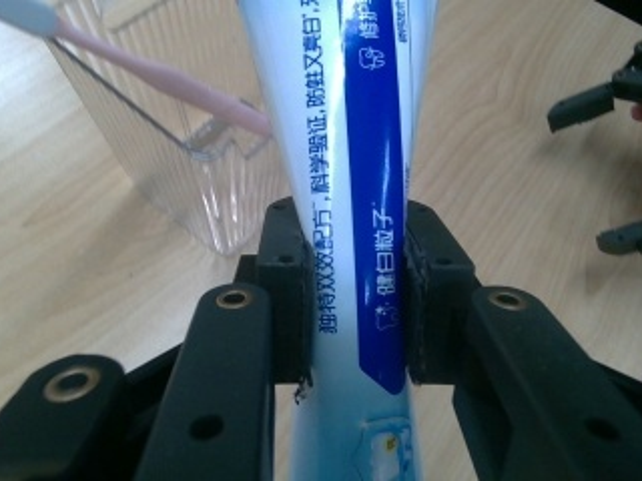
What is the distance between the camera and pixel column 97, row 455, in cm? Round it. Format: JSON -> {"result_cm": 5}
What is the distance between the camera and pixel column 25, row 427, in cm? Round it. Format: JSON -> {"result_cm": 5}
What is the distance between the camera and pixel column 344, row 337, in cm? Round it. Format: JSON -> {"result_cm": 9}
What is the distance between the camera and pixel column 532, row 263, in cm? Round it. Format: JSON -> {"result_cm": 28}
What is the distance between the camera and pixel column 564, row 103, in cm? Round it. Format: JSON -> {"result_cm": 30}
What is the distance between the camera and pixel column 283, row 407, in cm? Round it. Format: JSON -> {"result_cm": 23}
